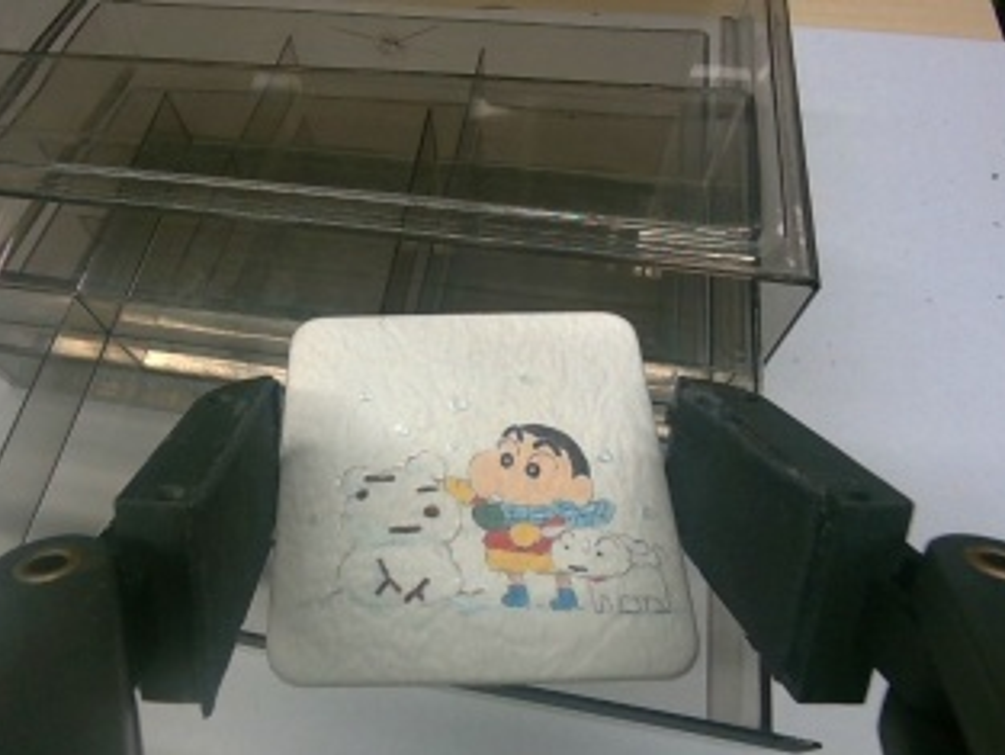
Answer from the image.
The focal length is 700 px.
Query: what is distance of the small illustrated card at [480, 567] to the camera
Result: Somewhere near 8.3 centimeters.
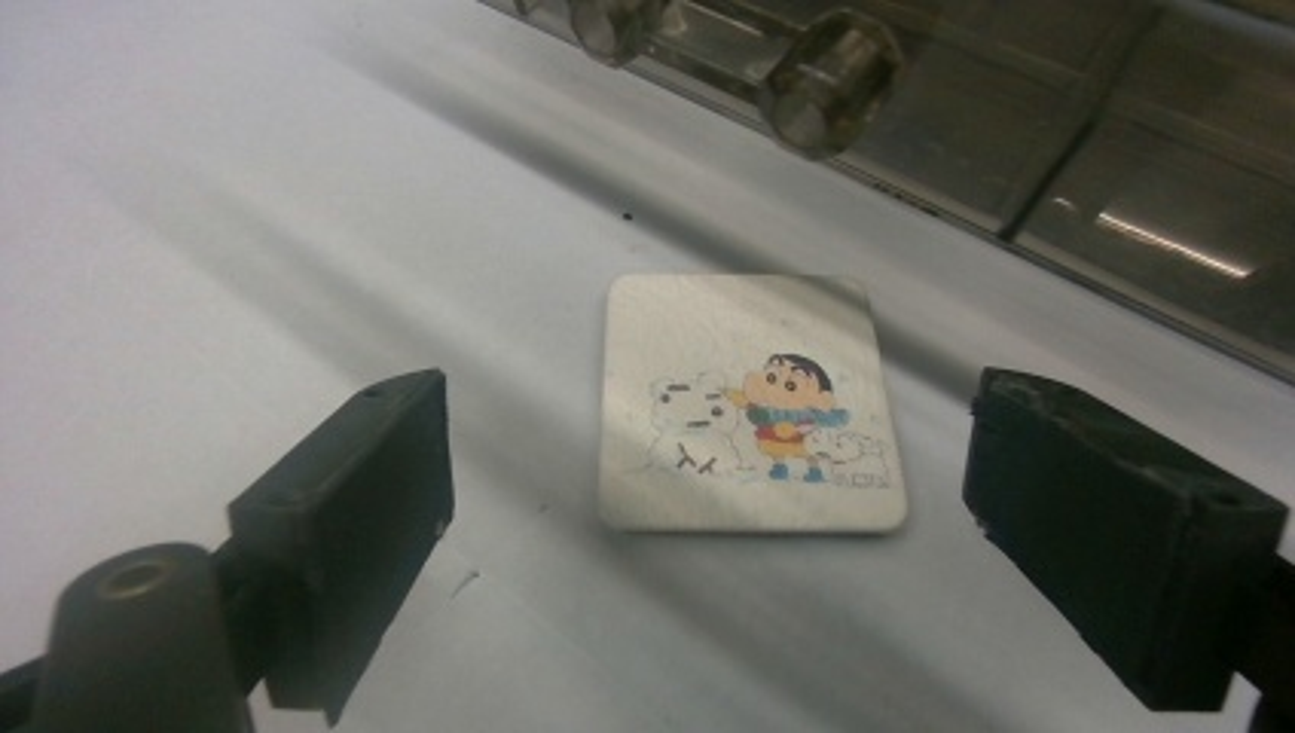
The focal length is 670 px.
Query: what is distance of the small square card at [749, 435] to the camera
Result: Somewhere near 12.9 centimeters.
